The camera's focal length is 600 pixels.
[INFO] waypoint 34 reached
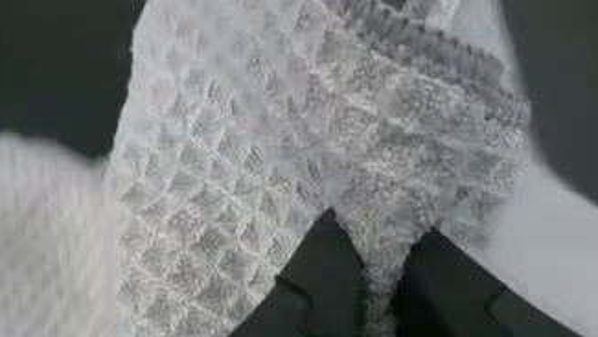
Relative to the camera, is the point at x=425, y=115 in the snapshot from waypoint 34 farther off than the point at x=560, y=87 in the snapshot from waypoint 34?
No
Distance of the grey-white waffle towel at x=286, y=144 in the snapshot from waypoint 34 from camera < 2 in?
No
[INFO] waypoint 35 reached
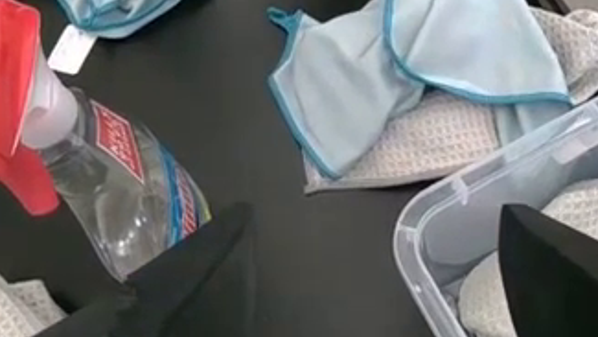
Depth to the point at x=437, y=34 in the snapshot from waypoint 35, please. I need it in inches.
16.8 in
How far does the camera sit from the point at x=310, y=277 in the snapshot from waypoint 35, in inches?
17.6 in
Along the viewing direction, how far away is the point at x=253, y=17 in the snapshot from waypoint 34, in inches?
4.3 in
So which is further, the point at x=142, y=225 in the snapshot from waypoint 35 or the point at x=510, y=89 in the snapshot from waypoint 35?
The point at x=510, y=89 in the snapshot from waypoint 35
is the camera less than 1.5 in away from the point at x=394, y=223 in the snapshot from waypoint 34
No
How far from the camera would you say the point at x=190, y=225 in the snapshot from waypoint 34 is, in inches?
4.9 in
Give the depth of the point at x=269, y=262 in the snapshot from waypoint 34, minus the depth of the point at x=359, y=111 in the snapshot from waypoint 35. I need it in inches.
-13.0 in
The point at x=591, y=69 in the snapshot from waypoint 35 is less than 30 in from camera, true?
Yes
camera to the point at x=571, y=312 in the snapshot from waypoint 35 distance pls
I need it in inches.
3.2 in
